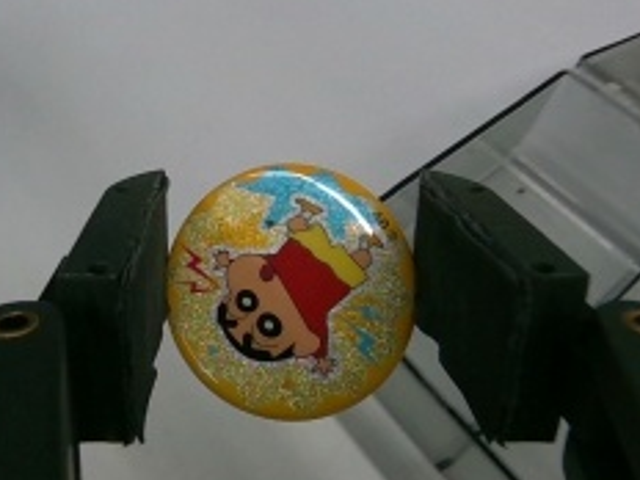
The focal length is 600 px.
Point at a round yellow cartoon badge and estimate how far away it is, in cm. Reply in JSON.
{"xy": [291, 268], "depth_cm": 8.8}
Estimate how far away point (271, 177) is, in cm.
9.5
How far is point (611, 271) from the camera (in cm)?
20.8
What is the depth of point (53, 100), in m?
0.253
